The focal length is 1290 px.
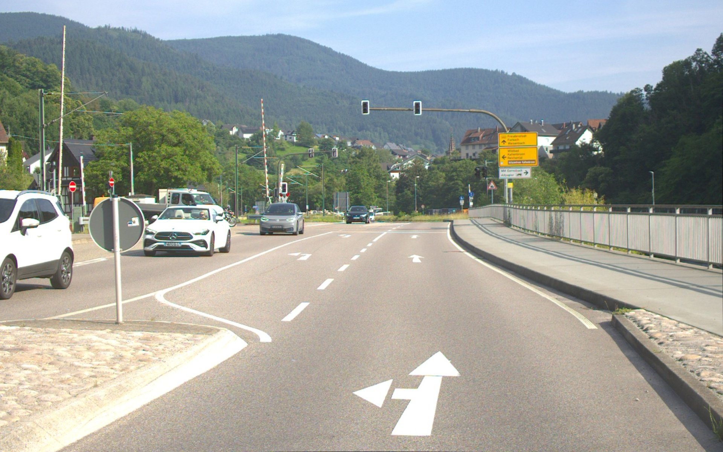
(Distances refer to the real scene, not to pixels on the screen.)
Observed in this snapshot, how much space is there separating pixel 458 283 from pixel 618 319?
7.60 m

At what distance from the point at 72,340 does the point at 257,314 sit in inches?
205

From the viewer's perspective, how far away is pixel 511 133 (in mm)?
72914

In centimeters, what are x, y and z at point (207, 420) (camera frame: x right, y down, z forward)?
(-104, 135, 883)

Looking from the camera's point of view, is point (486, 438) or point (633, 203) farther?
point (633, 203)

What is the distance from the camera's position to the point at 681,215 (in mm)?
27303

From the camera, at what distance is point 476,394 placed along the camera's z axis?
405 inches

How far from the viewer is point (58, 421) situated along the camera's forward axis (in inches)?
311

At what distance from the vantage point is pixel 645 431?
8.74 metres

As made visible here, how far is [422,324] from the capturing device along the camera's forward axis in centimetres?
1599

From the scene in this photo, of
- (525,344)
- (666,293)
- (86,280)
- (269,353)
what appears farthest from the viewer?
(86,280)

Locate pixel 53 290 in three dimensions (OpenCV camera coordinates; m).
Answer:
(-4.87, 1.10, 20.58)

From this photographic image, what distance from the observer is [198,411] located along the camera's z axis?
30.3 feet

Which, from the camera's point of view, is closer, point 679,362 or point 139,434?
point 139,434

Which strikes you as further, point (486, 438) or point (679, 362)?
point (679, 362)

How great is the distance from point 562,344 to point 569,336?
83cm

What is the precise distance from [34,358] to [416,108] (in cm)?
6403

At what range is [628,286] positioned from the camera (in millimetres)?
20662

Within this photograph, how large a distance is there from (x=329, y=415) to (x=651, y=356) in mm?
4981

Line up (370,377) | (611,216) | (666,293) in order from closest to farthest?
(370,377)
(666,293)
(611,216)

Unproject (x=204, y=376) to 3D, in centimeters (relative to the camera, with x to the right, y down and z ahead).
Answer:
(-131, 131, 1098)

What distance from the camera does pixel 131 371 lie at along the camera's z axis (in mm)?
10042

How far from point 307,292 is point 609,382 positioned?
10.3 m
